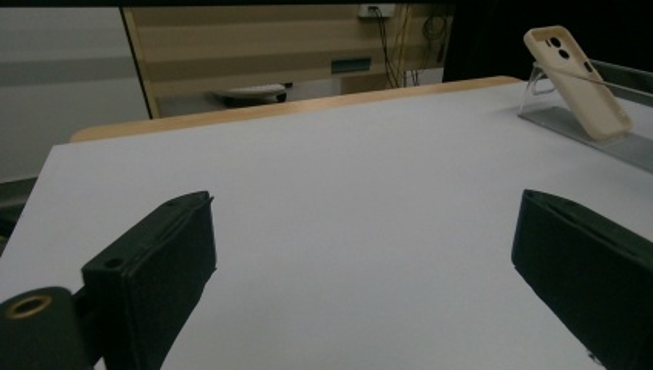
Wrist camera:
Quick one: depth of the surface at (507, 352)?
=> 0.180 meters
Point to the phone, then give the depth in m.
=> (576, 82), 0.421 meters
Let me know the depth of the surface at (179, 302).
=> 0.075 meters
What's the camera depth reading for the stand?
=> 0.426 meters
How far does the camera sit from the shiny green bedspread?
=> not in the image
